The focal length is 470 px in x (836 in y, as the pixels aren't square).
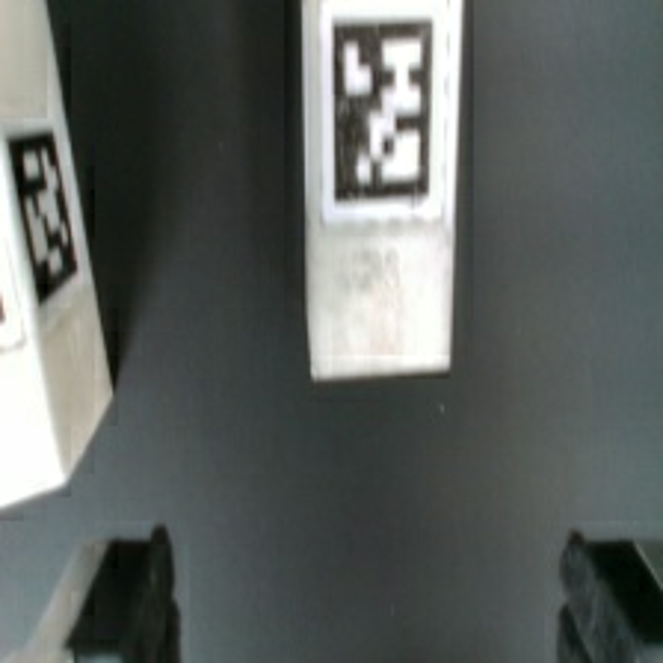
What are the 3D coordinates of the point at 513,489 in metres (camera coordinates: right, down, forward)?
(0.055, 0.029, 0.146)

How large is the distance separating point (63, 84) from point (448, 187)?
93mm

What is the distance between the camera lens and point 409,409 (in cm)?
13.8

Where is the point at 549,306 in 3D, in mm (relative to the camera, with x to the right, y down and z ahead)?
(62, -3, 138)

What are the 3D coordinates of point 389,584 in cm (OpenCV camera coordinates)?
(1.7, 4.6, 14.7)

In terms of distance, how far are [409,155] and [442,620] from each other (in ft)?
0.308

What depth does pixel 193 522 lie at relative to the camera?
0.137 m

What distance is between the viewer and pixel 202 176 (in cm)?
12.2

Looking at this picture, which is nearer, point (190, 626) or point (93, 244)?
point (93, 244)

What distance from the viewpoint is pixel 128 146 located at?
0.389 ft

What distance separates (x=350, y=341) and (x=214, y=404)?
0.165ft

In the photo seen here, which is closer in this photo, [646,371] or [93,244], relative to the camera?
[93,244]

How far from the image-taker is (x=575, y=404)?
0.143m

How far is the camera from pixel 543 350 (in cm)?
14.0

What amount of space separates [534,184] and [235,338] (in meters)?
0.087

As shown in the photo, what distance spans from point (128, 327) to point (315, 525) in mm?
62

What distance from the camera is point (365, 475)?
0.140 metres

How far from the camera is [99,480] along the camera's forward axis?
0.132 meters

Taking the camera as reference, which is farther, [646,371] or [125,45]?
[646,371]

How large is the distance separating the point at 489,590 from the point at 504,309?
0.172ft

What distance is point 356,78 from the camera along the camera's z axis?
91 millimetres
